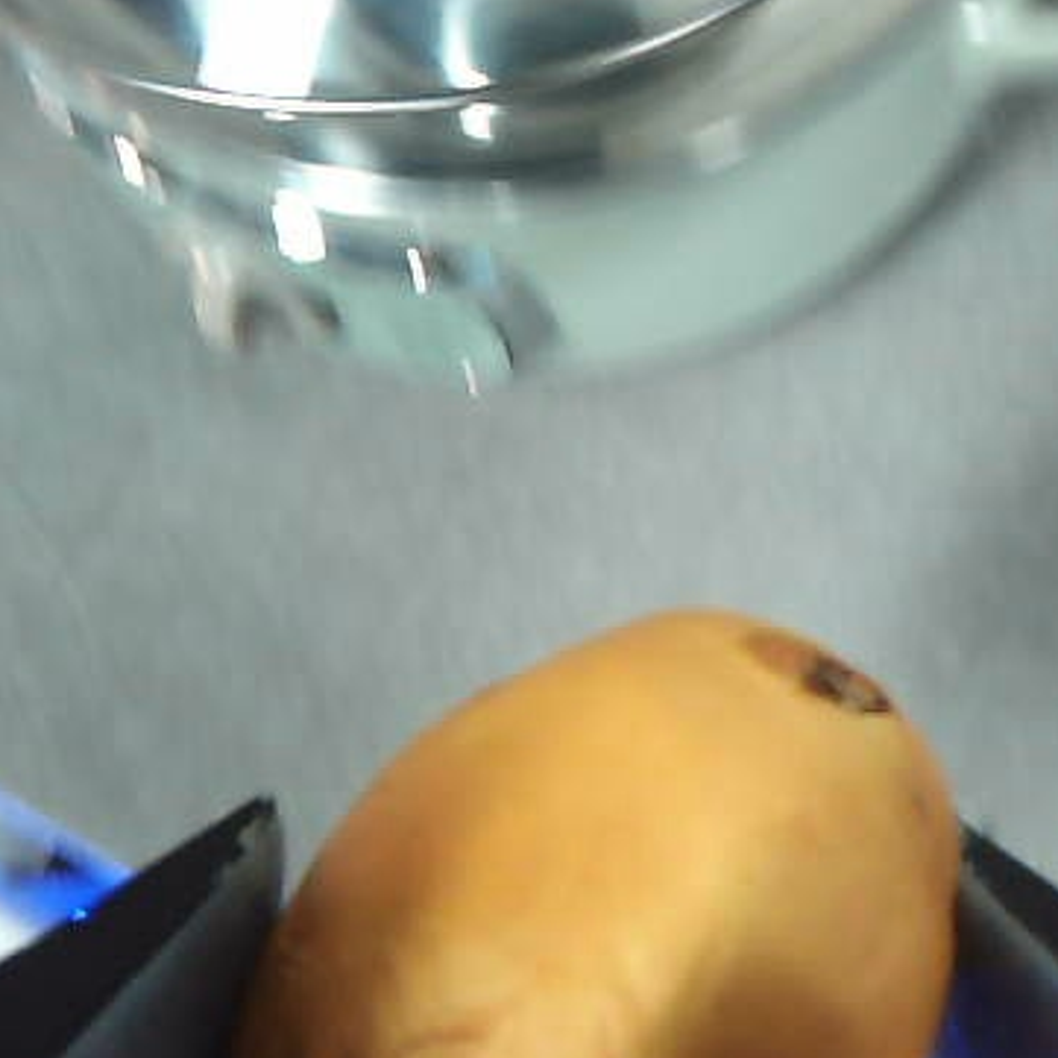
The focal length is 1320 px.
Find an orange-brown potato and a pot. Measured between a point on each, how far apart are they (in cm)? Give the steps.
Orange-brown potato: at (599, 962), depth ≈ 9.1 cm
Pot: at (675, 230), depth ≈ 25.8 cm
Gap across the image ≈ 9.5 cm
Depth gap = 25.8 - 9.1 = 16.7 cm
Distance = √(gap across the image² + depth gap²) = √(9.5² + 16.7²) = 19.2 cm
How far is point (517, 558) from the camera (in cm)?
36.9
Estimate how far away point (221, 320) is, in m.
0.28
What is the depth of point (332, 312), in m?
0.29
